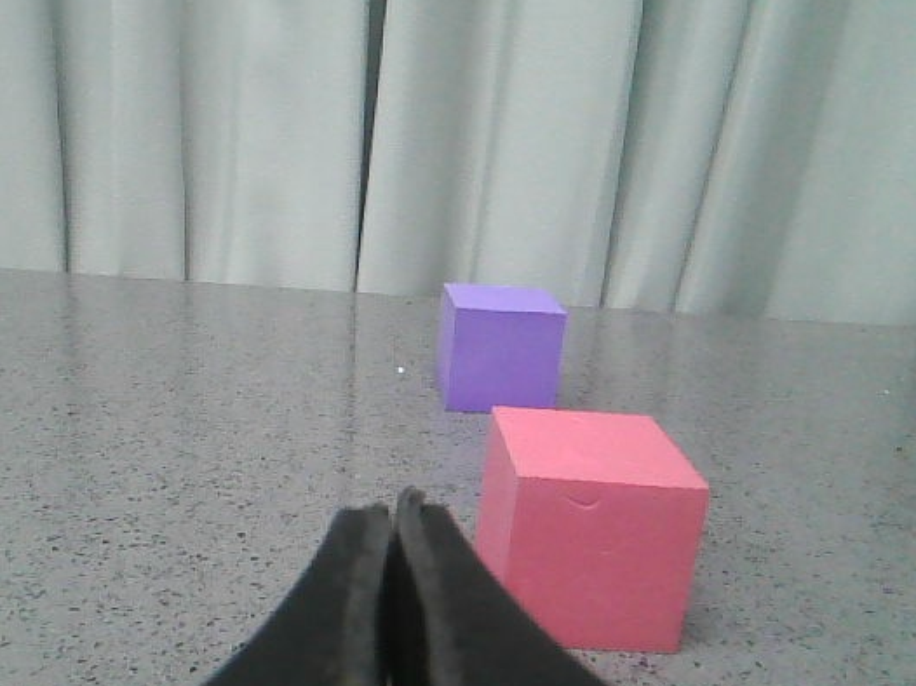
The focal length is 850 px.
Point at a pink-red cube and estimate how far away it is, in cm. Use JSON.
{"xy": [591, 517], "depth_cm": 26.3}
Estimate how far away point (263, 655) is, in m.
0.08
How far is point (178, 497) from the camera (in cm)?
35.7
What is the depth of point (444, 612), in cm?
8.7
